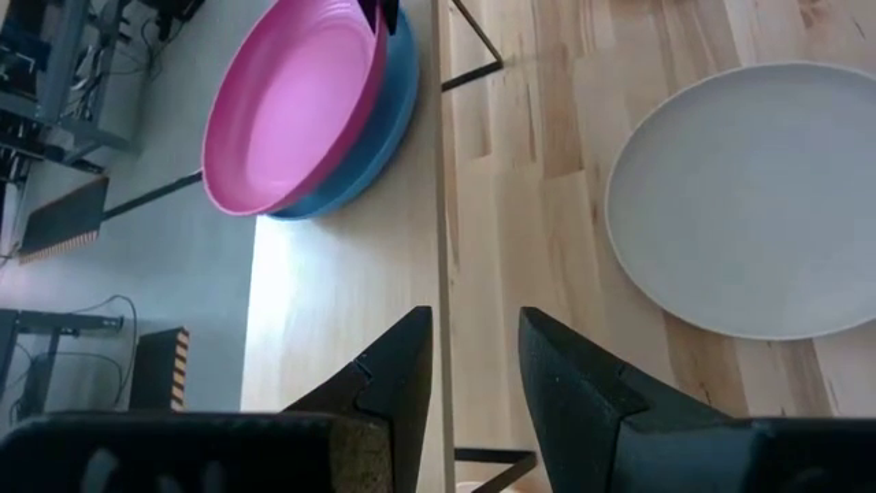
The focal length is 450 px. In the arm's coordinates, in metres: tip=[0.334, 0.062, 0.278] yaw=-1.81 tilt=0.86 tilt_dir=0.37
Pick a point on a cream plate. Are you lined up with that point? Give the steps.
Cream plate: pixel (753, 206)
Going straight down, the gripper lands at: (665, 374)
Gap right in the image ≈ 0.079 m
Gap up in the image ≈ 0.119 m
Image right, in the arm's axes = (cos(yaw), sin(yaw)) = (cos(-1.81), sin(-1.81)) = (-0.237, -0.972)
Image up, in the arm's axes = (-sin(yaw), cos(yaw)) = (0.972, -0.237)
Move = gap right × image right + gap up × image up = 0.079 × (-0.237, -0.972) + 0.119 × (0.972, -0.237) = (0.097, -0.105) m
New position = tip + move = (0.334, 0.062) + (0.097, -0.105) = (0.431, -0.043) m
Distance to move = √(0.097² + (-0.105)²) = 0.143 m
Lined up (within 0.02 m)? 0.143 ≥ 0.02, so no
